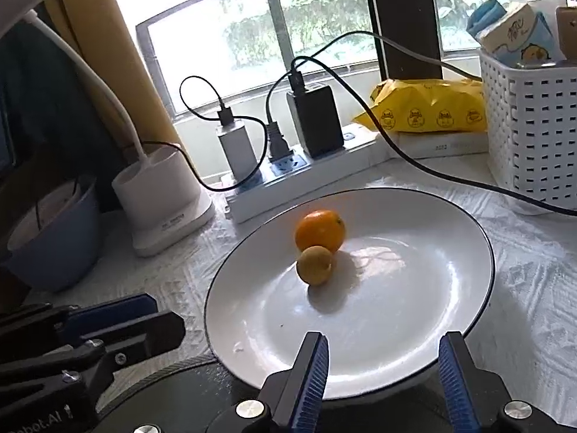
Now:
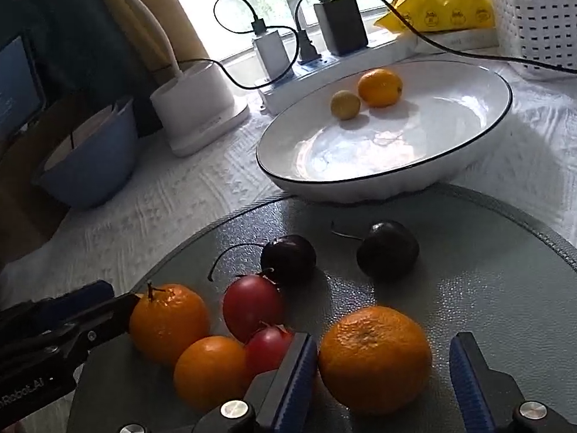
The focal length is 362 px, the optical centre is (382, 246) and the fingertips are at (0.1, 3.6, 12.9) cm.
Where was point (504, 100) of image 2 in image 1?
[486, 267]
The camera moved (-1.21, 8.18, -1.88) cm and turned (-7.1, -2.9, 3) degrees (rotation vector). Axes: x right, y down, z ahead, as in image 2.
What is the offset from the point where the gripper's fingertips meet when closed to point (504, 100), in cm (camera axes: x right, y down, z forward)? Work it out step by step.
Match in image 1: (486, 267)
Lens distortion: too large to triangulate
Depth: about 20.2 cm
Right of the camera: about 7.6 cm
Down from the camera: about -9.1 cm
Offset = (right, down, depth) - fingertips = (7.6, -9.1, 20.2) - (0.1, 3.6, 12.9) = (7.5, -12.7, 7.3) cm
Between the fingers? no
